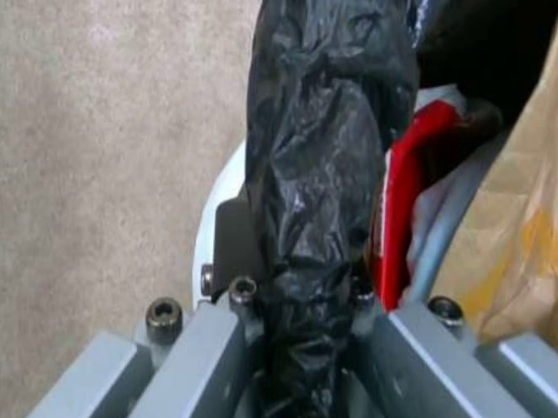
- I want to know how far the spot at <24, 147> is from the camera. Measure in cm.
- 47.7 cm
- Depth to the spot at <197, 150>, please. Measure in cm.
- 52.7 cm
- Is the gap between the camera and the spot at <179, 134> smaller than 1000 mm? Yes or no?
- Yes
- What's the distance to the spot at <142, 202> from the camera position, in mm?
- 497 mm
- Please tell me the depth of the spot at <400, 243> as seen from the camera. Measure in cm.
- 17.6 cm
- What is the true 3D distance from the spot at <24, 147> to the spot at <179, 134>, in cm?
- 19.3 cm
